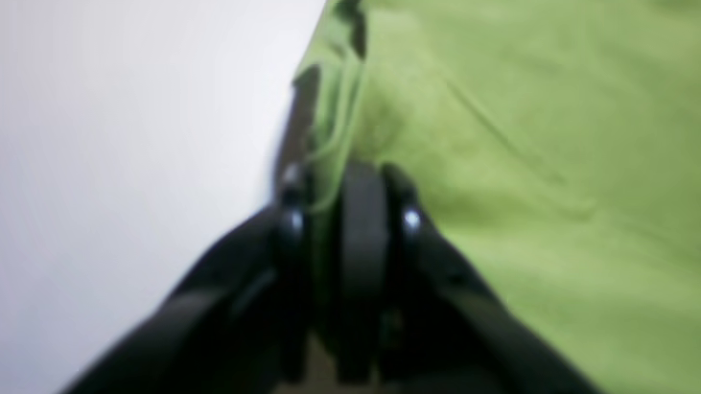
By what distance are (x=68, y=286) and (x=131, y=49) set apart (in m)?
0.089

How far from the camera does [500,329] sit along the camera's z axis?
0.074 meters

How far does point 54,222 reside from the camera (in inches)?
6.61

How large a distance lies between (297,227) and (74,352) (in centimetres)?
10.3

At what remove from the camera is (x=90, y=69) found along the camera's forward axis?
0.620 ft

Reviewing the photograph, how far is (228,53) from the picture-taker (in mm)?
198

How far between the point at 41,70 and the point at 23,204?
0.169 feet

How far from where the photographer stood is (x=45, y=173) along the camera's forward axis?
17.4 centimetres

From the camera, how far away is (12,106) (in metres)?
0.181

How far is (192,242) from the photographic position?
170 millimetres

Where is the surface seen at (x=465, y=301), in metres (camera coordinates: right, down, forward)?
(0.018, 0.016, 0.081)

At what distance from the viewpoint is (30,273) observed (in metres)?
0.162

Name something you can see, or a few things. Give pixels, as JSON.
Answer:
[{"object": "T-shirt", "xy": [622, 169]}]

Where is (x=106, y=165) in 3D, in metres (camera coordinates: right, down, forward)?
(-0.083, -0.011, 0.177)

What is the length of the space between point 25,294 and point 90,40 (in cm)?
9.5
